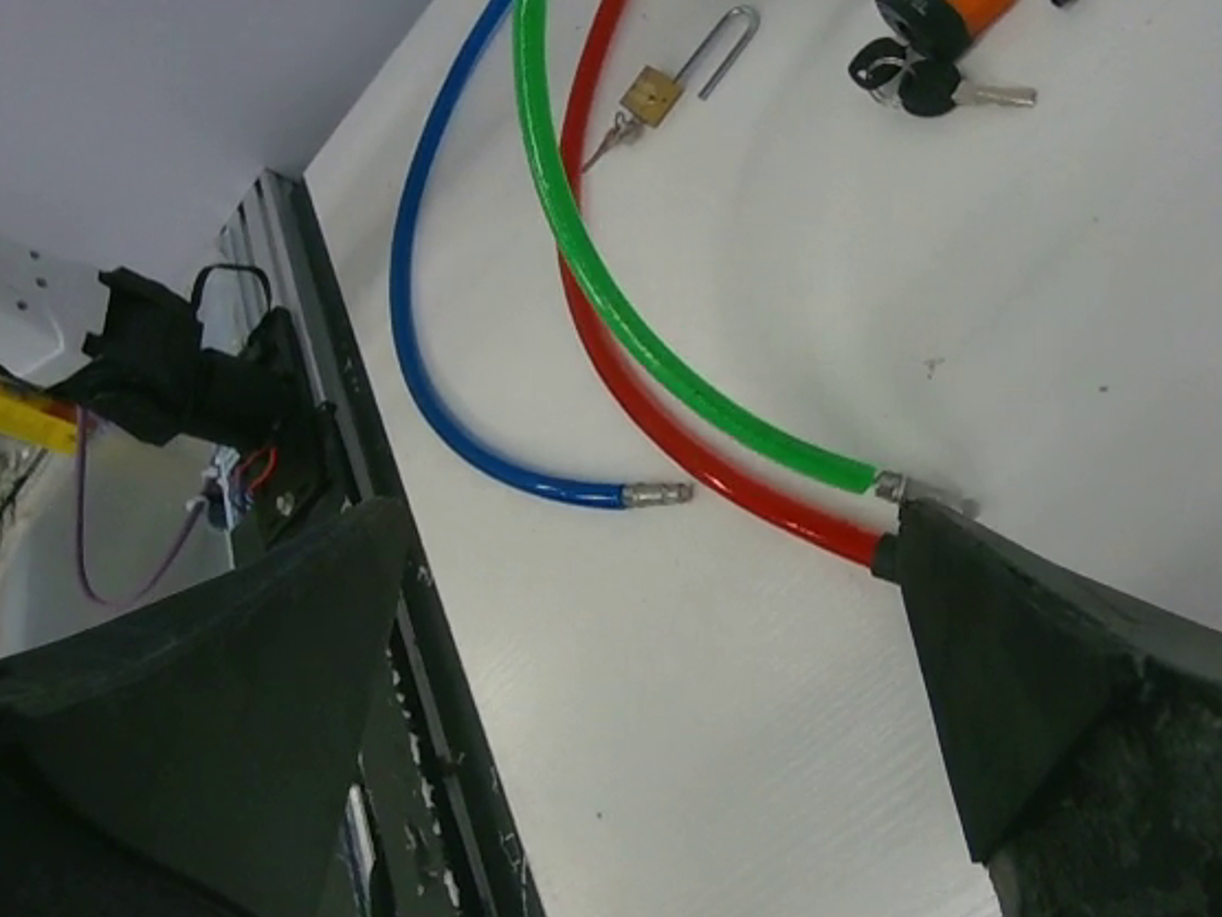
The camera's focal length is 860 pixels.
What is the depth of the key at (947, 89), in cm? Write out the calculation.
True size ~ 5.2 cm
Opposite edges: (900, 89), (1034, 89)
Size in pixels = 1034 - 900 = 134 px
Distance = focal length * true size / size in pixels = 860 * 5.2 / 134 = 33.4 cm
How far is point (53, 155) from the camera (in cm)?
72.4
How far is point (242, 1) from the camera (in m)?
0.71
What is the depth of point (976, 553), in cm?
11.3
